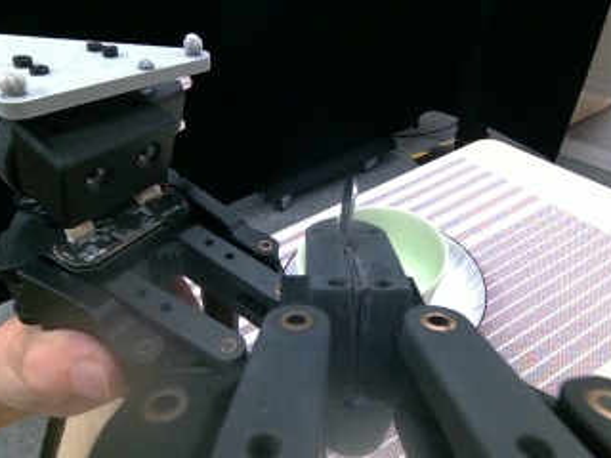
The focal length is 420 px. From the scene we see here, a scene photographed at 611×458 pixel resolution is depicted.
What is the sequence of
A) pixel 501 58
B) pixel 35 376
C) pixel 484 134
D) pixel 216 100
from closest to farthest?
pixel 35 376 → pixel 216 100 → pixel 501 58 → pixel 484 134

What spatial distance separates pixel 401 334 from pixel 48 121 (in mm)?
110

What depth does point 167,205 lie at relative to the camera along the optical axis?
153 mm

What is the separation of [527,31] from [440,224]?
110.9 centimetres

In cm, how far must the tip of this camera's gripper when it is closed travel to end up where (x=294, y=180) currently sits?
143.8

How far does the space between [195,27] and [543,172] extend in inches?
38.13

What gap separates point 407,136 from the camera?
1.758m

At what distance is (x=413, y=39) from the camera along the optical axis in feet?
4.843

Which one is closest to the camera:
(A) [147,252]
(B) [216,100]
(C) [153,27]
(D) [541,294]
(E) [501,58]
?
(A) [147,252]

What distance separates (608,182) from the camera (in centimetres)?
147.4

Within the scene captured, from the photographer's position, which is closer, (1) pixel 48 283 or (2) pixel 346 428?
(2) pixel 346 428

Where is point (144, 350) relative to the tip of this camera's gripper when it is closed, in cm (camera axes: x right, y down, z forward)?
(-5.4, 2.8, 0.3)

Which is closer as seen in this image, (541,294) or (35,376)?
(35,376)

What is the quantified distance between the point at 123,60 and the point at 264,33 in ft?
3.959

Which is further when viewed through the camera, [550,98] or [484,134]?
[484,134]

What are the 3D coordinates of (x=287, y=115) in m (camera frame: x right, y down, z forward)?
(-0.060, -0.378, 1.380)

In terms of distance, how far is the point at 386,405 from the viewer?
84 mm

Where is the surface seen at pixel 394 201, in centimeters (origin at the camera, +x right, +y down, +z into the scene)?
(10.8, -3.4, 50.6)

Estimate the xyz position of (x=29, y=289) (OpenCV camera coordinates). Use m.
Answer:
(-0.084, 0.018, 0.125)

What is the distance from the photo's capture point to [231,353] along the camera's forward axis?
0.116 metres

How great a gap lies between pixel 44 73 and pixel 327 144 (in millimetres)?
1449

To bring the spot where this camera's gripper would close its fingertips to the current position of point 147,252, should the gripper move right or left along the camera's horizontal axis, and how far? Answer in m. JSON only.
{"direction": "left", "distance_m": 0.064}

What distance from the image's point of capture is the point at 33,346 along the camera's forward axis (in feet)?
0.409

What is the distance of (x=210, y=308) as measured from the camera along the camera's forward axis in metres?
0.174

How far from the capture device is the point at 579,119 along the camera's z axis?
178.3 centimetres

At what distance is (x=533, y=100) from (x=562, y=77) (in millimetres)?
125

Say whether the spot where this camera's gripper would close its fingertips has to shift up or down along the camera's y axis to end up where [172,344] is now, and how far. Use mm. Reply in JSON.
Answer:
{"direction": "down", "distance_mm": 27}
